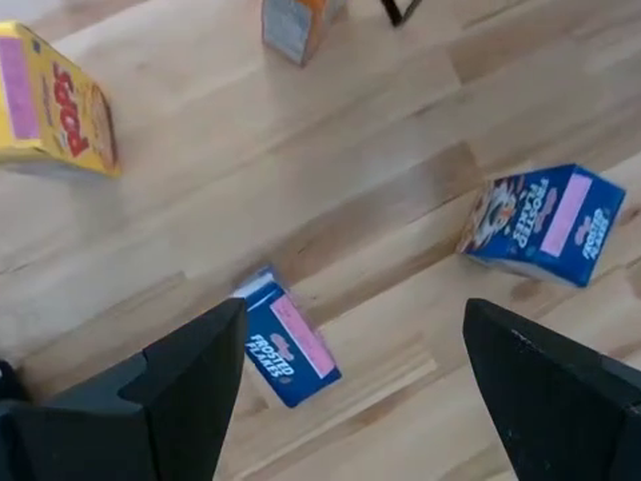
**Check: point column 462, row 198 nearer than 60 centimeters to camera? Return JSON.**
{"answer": true}

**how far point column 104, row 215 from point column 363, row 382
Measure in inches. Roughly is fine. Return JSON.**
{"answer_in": 11}

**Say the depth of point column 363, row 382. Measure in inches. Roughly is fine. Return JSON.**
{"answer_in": 16}

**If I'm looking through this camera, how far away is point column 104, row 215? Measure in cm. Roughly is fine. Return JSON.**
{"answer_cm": 36}

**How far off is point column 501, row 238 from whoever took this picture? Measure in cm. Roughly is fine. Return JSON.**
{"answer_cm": 33}

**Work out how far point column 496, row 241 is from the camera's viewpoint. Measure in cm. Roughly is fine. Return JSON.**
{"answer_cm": 33}

